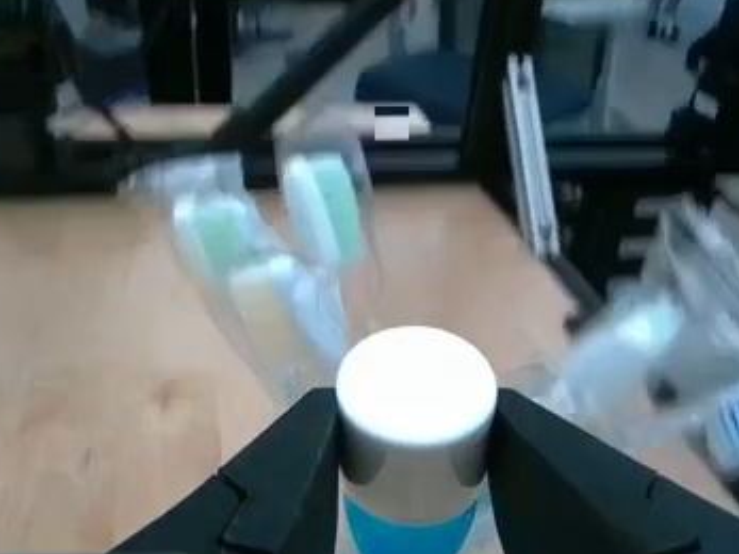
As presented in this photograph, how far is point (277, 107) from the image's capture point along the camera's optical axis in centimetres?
50.9

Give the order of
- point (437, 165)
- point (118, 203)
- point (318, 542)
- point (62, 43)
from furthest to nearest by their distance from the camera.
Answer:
point (437, 165) > point (118, 203) > point (62, 43) > point (318, 542)

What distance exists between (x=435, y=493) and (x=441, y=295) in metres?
0.353

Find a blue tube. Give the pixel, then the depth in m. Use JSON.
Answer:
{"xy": [409, 478], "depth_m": 0.097}

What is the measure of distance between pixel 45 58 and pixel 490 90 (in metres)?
0.323

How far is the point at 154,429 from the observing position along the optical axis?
1.081 feet

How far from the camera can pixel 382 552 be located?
11.0 cm

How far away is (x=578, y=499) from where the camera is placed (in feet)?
0.233

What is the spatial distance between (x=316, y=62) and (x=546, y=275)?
8.70 inches

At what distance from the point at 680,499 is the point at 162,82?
105.4cm

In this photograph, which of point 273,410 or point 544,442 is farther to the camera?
point 273,410

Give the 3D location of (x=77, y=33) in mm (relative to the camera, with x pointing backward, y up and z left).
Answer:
(-476, 170, 204)

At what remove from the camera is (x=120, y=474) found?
305 millimetres

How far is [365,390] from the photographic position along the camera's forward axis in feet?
0.324

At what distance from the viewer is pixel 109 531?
0.279 metres

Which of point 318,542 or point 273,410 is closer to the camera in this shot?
point 318,542

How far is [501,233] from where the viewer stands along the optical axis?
20.73 inches

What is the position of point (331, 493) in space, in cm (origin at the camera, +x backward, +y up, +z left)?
(-8.6, -2.7, 0.5)
